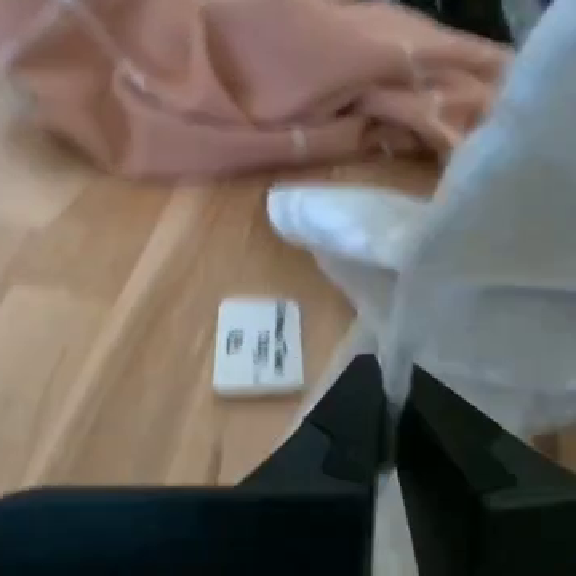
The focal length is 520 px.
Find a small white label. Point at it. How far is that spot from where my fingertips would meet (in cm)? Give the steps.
Where the fingertips would meet: at (389, 380), depth ~ 10.9 cm
Small white label: at (260, 346), depth ~ 21.1 cm
Ahead = object depth - fingertip depth = 21.1 - 10.9 = 10.2 cm
Right of the fingertips ~ -4.3 cm
Down from the fingertips ~ 0.4 cm
Straight-line distance = sqrt(ahead**2 + right**2 + down**2) = sqrt(10.2**2 + (-4.3)**2 + 0.4**2) = 11.1 cm
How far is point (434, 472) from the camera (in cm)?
7.5
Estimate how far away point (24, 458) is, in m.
0.17
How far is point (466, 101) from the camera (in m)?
0.31
